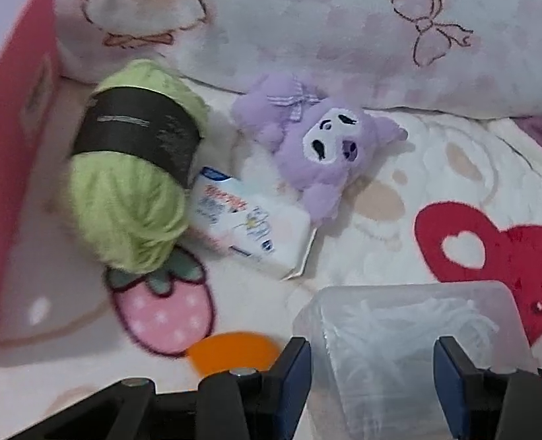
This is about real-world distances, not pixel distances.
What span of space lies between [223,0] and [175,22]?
0.035m

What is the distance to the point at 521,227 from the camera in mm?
368

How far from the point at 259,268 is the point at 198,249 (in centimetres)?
3.9

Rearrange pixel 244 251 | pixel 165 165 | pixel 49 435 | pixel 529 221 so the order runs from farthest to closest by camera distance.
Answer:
pixel 529 221 > pixel 244 251 > pixel 165 165 > pixel 49 435

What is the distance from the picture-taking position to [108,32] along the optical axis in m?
0.305

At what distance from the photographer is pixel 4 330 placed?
9.73 inches

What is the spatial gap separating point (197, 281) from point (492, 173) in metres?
0.258

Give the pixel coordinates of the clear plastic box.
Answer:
(410,351)

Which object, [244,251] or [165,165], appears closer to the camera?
[165,165]

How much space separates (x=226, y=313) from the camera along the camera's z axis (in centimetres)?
28.7

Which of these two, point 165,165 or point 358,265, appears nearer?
point 165,165

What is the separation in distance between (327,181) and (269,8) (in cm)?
12.5

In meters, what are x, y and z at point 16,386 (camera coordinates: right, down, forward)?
(-0.143, 0.085, 0.235)

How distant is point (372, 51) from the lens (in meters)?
0.342

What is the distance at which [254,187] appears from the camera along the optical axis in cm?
32.8

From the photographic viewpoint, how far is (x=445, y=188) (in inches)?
14.50

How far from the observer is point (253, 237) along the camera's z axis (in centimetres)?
29.3

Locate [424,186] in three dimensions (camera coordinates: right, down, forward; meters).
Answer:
(0.116, -0.027, 0.365)
